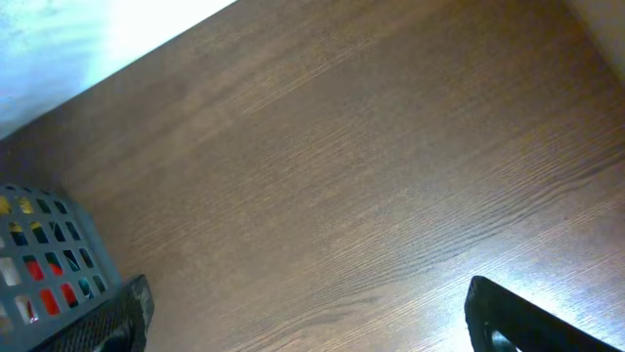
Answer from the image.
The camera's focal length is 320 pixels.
the basket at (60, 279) ahead of fingertips along the approach axis (cm)	17.6
side offset from the jaws to the basket (cm)	left by 25.8
